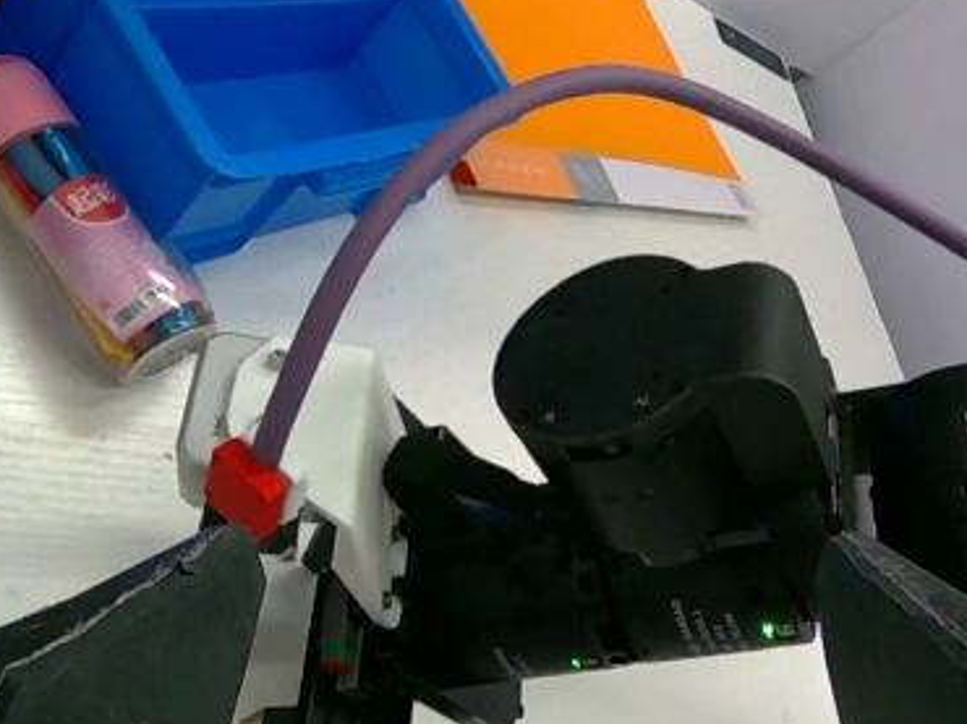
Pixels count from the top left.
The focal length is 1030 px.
the pink cylindrical tube at <74, 215> forward separation from the gripper tips along the gripper's axis = 8.3 inches
the pink cylindrical tube at <74, 215> L/R of the gripper = Left
